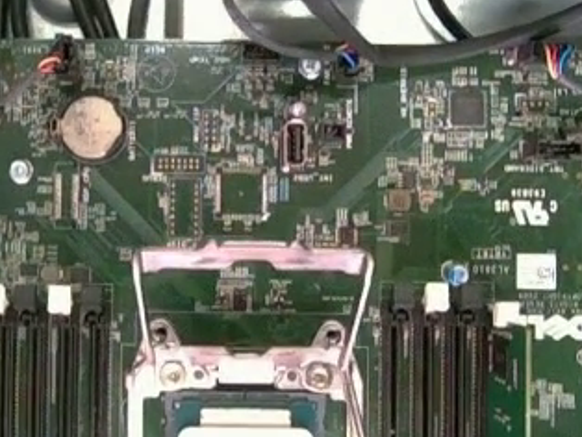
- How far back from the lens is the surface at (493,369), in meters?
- 0.234 meters
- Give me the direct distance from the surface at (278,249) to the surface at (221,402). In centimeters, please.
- 5.2 centimeters
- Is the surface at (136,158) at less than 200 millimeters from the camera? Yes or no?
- No
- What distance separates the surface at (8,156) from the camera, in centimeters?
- 23.3 centimeters
